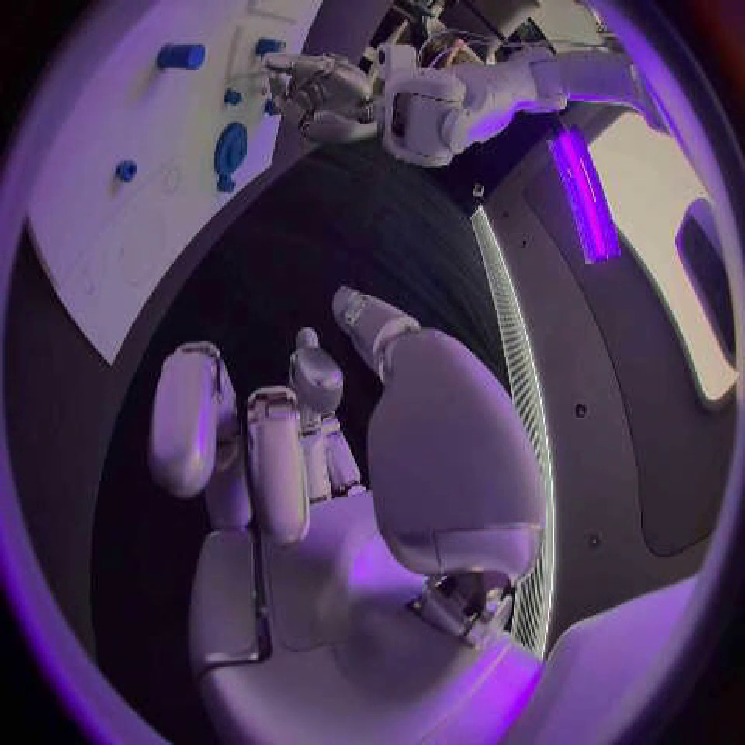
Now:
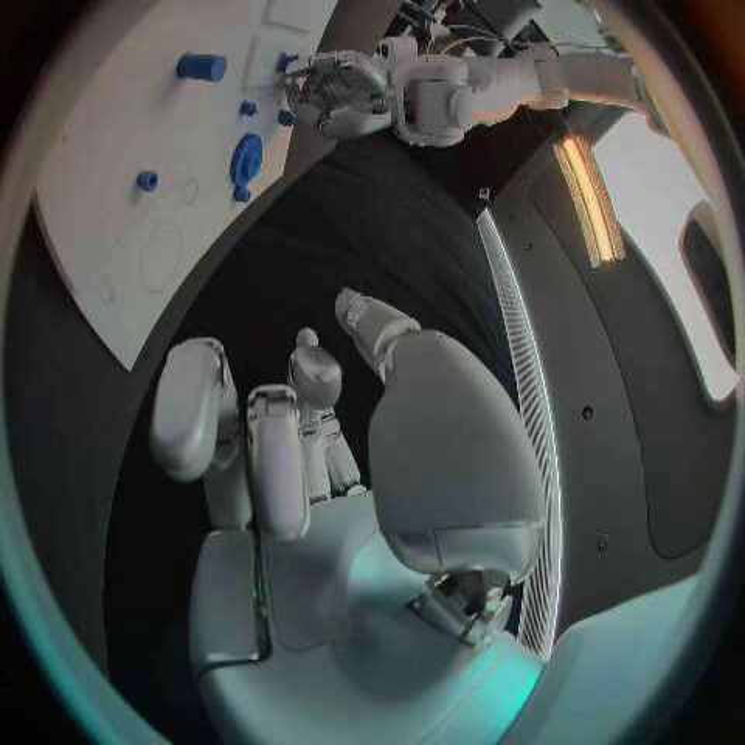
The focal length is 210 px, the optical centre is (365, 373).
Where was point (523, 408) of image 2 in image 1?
[518, 408]
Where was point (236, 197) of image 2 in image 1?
[220, 188]
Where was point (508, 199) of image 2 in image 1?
[502, 196]
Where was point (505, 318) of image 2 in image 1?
[499, 318]
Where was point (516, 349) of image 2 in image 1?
[509, 350]
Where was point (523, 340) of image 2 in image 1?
[517, 340]
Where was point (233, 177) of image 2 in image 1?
[217, 167]
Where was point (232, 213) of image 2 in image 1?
[216, 203]
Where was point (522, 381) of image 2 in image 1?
[516, 381]
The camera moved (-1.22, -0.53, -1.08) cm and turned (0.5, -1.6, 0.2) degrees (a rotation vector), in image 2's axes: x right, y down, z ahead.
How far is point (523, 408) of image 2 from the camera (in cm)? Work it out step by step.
In image 1: (518, 408)
Lens distortion: too large to triangulate
Depth ≈ 114.2 cm
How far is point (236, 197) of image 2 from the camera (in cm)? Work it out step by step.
In image 1: (220, 188)
Lens distortion: too large to triangulate
Depth ≈ 22.4 cm
